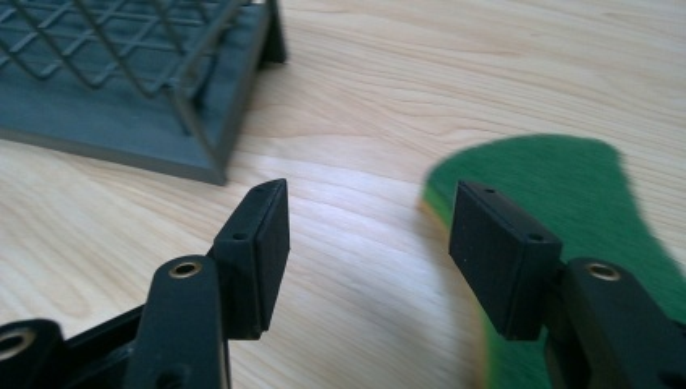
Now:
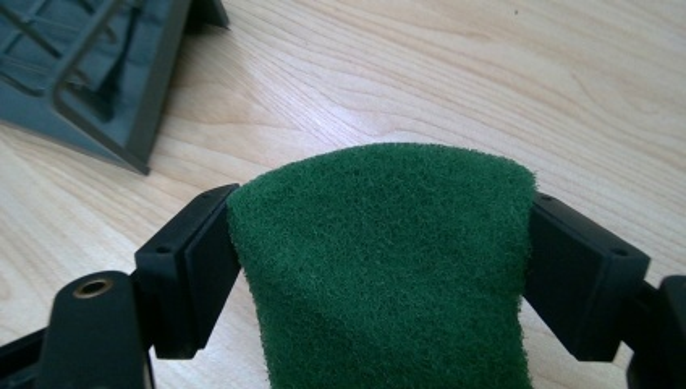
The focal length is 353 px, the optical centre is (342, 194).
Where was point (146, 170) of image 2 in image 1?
[224, 181]
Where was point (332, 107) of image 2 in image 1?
[395, 116]
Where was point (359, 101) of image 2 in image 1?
[419, 109]
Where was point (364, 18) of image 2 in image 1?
[407, 48]
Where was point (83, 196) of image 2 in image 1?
[162, 210]
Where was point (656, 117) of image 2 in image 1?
[685, 100]
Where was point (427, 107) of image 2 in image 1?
[481, 109]
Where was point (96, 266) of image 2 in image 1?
hidden
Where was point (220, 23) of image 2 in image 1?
[280, 59]
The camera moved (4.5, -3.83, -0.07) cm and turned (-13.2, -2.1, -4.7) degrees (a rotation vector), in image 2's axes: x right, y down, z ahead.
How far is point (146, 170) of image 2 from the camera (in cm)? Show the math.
In image 1: (224, 181)
Lens distortion: small
Corrected for the turn = (224, 181) rotated by (13.2, 2.1, 4.7) degrees = (239, 89)
Shift in x = 239 - 146 = 93 px
Pixels from centre = 239 - 342 = -103 px
Depth = (focal length * move right - pixels from centre * move ahead) / shift = (353 * 4.5 - (-103) * (-0.07)) / 93 = (1588.5 - 7.21) / 93 = 1581.29 / 93 = 17.0 cm
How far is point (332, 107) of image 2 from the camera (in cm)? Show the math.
In image 1: (395, 116)
Lens distortion: small
Corrected for the turn = (395, 116) rotated by (13.2, 2.1, 4.7) degrees = (424, 29)
Shift in x = 424 - 332 = 92 px
Pixels from centre = 424 - 342 = 82 px
Depth = (focal length * move right - pixels from centre * move ahead) / shift = (353 * 4.5 - 82 * (-0.07)) / 92 = (1588.5 - (-5.74)) / 92 = 1594.24 / 92 = 17.3 cm
